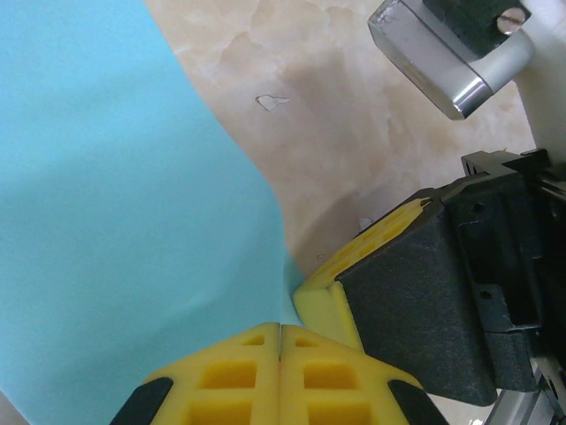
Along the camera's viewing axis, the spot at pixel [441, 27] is 0.090 meters out.
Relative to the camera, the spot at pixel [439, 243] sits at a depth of 0.094 meters.
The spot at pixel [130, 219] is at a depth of 0.115 meters.
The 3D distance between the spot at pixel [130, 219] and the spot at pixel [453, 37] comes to 0.109 meters.
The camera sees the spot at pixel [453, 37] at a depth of 0.089 meters.
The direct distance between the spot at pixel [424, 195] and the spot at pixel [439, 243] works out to 0.037 meters.
